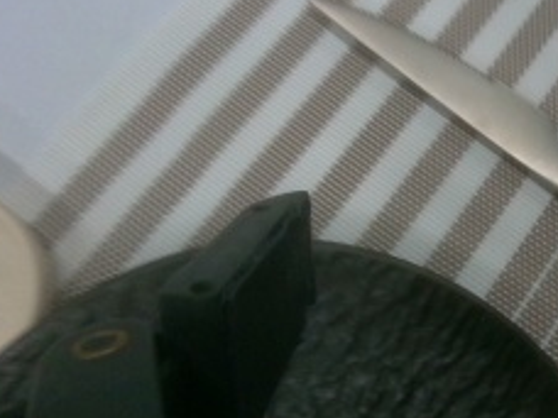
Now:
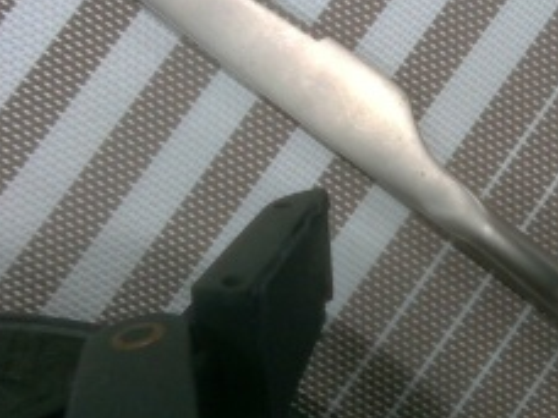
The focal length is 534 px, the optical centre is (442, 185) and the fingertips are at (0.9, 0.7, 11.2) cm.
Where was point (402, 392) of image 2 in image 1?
[552, 327]
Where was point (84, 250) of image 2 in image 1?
[331, 220]
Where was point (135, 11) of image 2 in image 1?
[370, 66]
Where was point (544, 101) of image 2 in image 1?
out of view
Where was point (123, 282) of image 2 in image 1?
[355, 241]
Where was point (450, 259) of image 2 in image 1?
out of view
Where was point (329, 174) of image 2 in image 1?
[496, 170]
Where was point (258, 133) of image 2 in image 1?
[448, 143]
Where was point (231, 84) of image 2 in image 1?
[430, 111]
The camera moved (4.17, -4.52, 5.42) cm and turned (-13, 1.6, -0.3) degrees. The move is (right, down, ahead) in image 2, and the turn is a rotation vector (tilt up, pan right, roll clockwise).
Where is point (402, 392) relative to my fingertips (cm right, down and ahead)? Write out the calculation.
Match in image 1: (552, 327)
Lens distortion: small
With the camera's turn undone = (552, 327) rotated by (13, -1.6, 0.3) degrees = (533, 203)
Shift in y = 203 - 392 = -189 px
Pixels from centre = 203 - 185 = 18 px
Depth = (focal length · move down - pixels from centre · move ahead) / shift = (534 · (-4.52) - 18 · 5.42) / (-189) = (-2413.68 - 97.56) / (-189) = -2511.24 / (-189) = 13.3 cm
Right of the camera = (x - centre x) · depth / focal length = (402 - 442) · 13.3 / 534 = -1.0 cm
Down from the camera = (y - centre y) · depth / focal length = (392 - 185) · 13.3 / 534 = 5.2 cm
From the fingertips = (right, down, depth) - fingertips = (-1.0, 5.2, 13.3) - (0.9, 0.7, 11.2) = (-1.9, 4.5, 2.1) cm
Would closing now pinch that exact spot? no
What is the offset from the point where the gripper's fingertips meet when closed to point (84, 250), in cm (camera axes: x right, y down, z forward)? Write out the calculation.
Match in image 1: (331, 220)
Lens distortion: small
With the camera's turn undone = (331, 220) rotated by (13, -1.6, 0.3) degrees = (314, 97)
Shift in x = 314 - 84 = 230 px
Pixels from centre = 314 - 442 = -128 px
Depth = (focal length · move right - pixels from centre · move ahead) / shift = (534 · 4.17 - (-128) · 5.42) / 230 = (2226.78 - (-693.76)) / 230 = 2920.54 / 230 = 12.7 cm
Right of the camera = (x - centre x) · depth / focal length = (84 - 442) · 12.7 / 534 = -8.5 cm
Down from the camera = (y - centre y) · depth / focal length = (250 - 185) · 12.7 / 534 = 1.5 cm
From the fingertips = (right, down, depth) - fingertips = (-8.5, 1.5, 12.7) - (0.9, 0.7, 11.2) = (-9.4, 0.8, 1.5) cm
Would closing now pinch that exact spot? no
